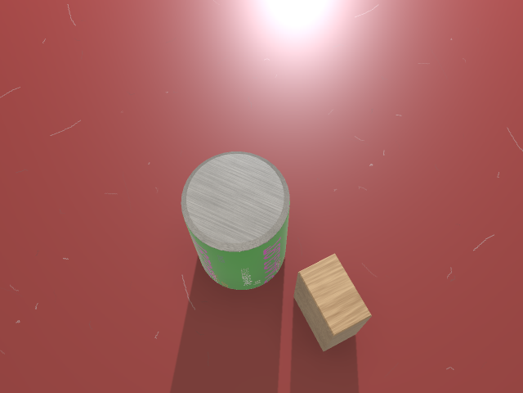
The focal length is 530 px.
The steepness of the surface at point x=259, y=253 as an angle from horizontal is 90°.
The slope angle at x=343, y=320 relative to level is 0°.
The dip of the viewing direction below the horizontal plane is 66°.
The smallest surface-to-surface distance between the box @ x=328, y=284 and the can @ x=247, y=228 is 2.3 cm.
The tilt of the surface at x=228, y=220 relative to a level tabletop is 0°.
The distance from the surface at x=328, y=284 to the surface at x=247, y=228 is 7.2 cm.
